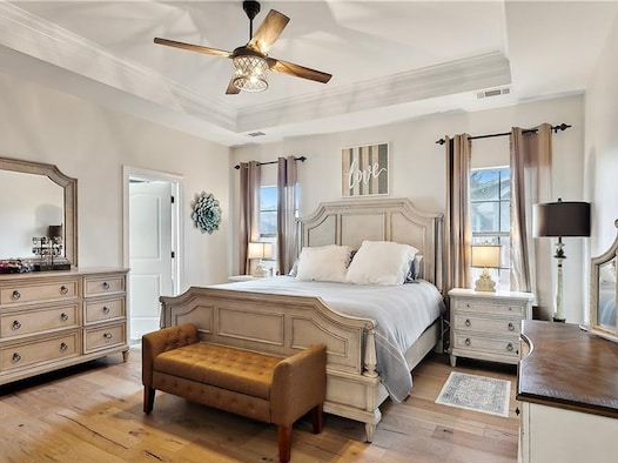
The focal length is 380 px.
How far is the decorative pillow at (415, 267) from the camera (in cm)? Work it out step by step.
Endpoints: (417, 252), (410, 282)
True size ≈ 32.6 cm
Size in pixels = sqrt((417 - 410)^2 + (282 - 252)^2) = 31 px
Distance = focal length * true size / size in pixels = 380 * 32.6 / 31 = 399.6 cm
